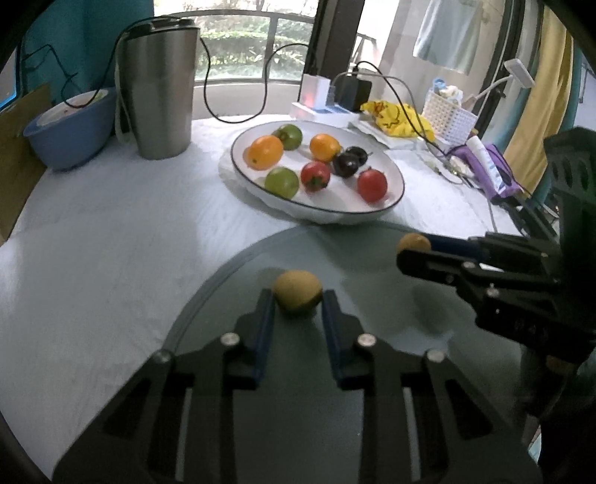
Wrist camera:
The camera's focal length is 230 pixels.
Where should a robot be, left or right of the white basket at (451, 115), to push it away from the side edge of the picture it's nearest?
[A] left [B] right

[B]

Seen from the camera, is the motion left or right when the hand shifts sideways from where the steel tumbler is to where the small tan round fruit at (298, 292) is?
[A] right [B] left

[A]

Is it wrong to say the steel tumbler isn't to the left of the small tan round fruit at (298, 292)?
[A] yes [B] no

[A]

